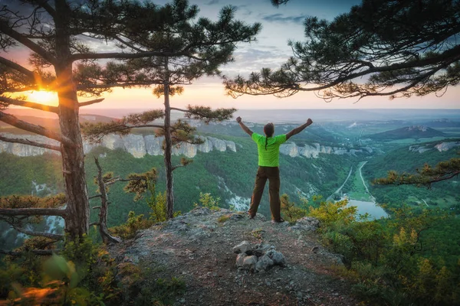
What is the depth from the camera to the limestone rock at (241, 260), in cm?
402.9
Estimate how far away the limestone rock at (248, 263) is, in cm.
388.5
